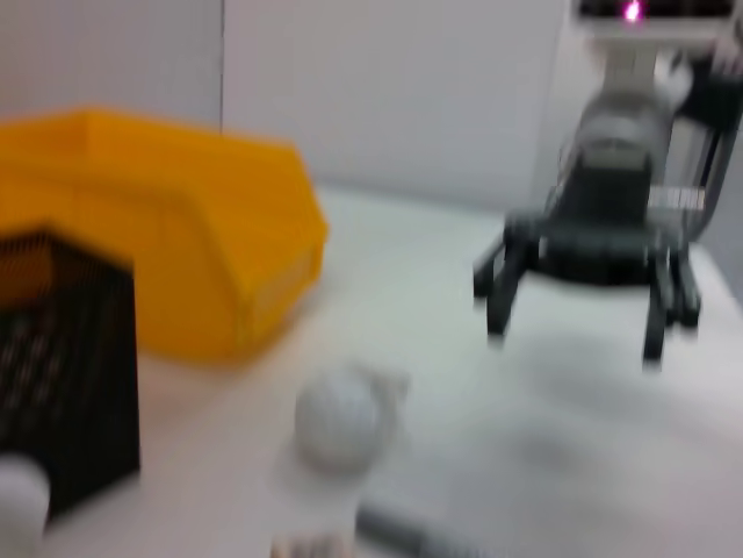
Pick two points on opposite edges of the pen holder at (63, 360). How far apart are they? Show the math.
Actual size: about 12.4 cm
Opposite edges: (70, 244), (70, 508)
Size in the image = 508 - 244 = 264 px
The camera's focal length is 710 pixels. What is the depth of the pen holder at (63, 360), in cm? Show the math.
Depth = focal length * actual size / size in the image = 710 * 12.4 / 264 = 33.3 cm
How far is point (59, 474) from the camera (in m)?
0.319
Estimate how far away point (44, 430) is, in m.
0.307
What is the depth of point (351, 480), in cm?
37.0
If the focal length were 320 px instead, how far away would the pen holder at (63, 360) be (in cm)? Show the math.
Depth = focal length * actual size / size in the image = 320 * 12.4 / 264 = 15.0 cm
